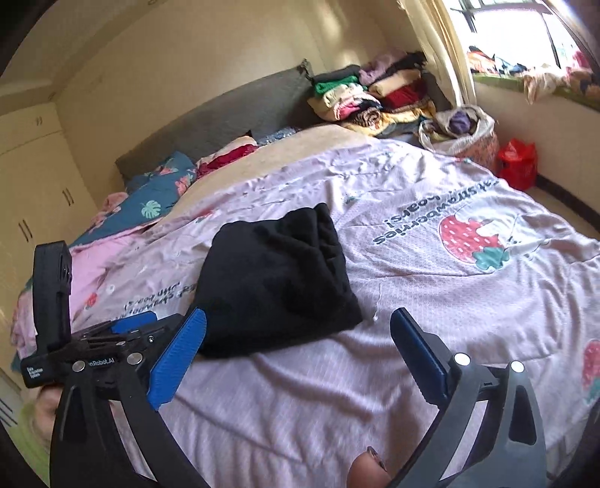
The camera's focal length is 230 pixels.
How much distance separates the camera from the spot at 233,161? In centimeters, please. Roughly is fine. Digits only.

159

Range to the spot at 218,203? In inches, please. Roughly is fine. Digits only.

28

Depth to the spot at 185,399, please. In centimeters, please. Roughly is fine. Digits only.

19

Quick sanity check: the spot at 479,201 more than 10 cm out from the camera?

yes

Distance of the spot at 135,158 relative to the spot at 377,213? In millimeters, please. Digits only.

2440

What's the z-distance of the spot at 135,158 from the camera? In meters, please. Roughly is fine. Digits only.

1.80

